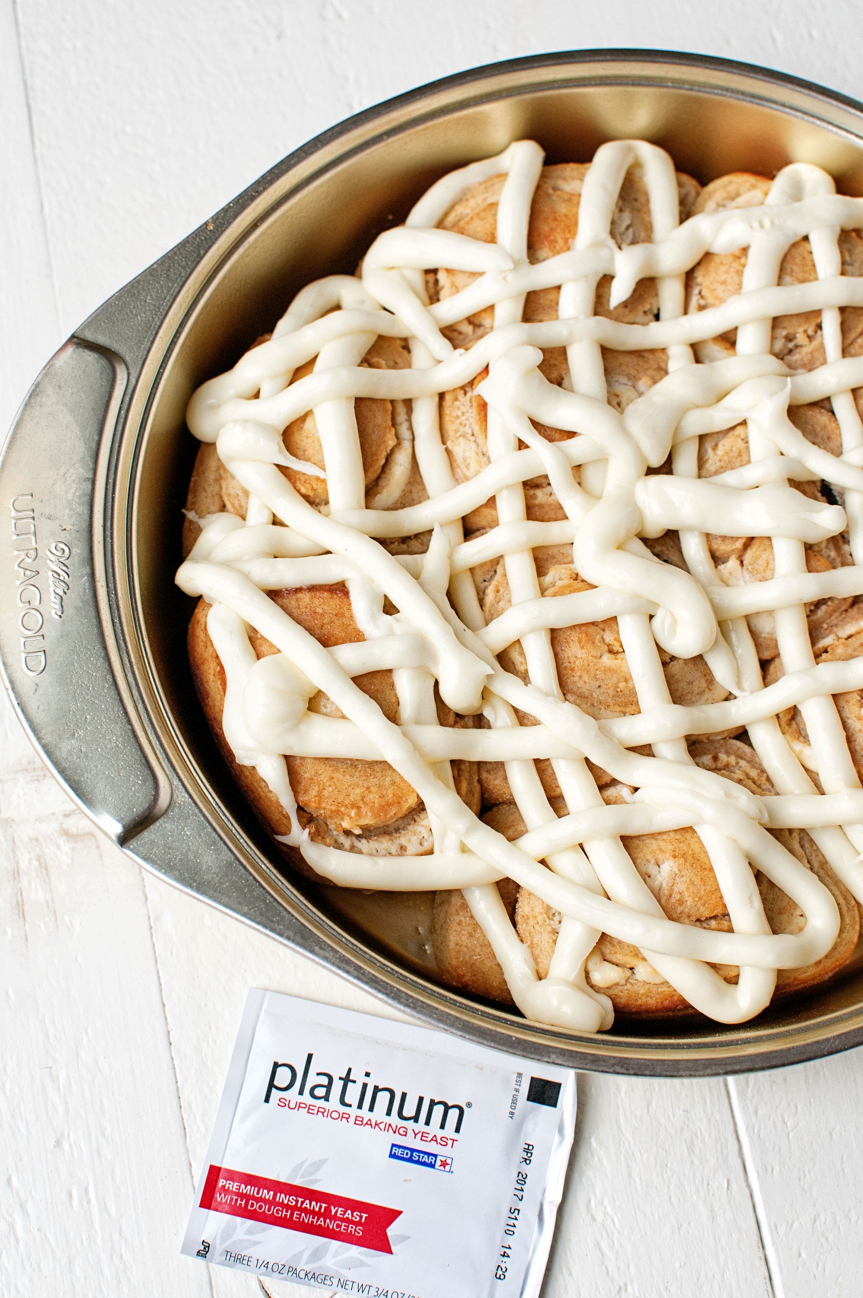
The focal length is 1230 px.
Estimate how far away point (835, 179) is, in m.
0.327
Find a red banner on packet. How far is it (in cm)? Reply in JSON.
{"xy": [299, 1209], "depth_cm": 32.3}
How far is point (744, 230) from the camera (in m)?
0.306
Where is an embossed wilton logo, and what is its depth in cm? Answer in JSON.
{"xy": [27, 584], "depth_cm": 28.8}
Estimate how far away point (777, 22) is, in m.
0.365
